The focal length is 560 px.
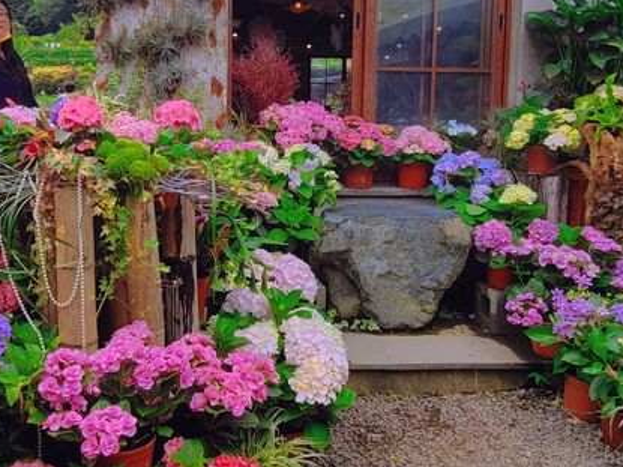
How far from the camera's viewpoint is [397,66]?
348 centimetres

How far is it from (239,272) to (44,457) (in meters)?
0.79

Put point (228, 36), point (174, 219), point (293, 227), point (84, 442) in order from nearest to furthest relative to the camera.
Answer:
point (84, 442) → point (174, 219) → point (293, 227) → point (228, 36)

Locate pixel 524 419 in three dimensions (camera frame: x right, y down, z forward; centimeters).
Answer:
(78, 68, 235)

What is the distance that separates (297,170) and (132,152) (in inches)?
56.1

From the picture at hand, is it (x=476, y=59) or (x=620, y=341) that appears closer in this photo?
(x=620, y=341)

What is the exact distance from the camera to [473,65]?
355cm

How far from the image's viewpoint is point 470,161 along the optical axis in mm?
3123

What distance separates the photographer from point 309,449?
1.90m

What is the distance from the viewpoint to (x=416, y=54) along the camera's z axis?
348 cm

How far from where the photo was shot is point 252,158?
212cm

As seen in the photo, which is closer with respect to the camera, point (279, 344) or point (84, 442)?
point (84, 442)

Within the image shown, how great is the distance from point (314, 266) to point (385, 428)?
2.78 feet

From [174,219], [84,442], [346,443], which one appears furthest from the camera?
[346,443]

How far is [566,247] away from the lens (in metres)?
2.62

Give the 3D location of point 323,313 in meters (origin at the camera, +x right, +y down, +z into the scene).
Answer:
(0.03, 0.32, 2.47)

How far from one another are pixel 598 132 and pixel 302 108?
4.86 ft

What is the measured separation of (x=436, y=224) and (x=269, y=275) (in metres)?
0.94

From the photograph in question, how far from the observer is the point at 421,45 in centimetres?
347

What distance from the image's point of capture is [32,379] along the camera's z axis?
4.19 ft

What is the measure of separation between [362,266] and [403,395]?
1.89 ft

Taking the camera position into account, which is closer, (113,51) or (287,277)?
(287,277)

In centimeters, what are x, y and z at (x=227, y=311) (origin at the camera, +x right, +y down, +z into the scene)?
(-31, 26, 199)
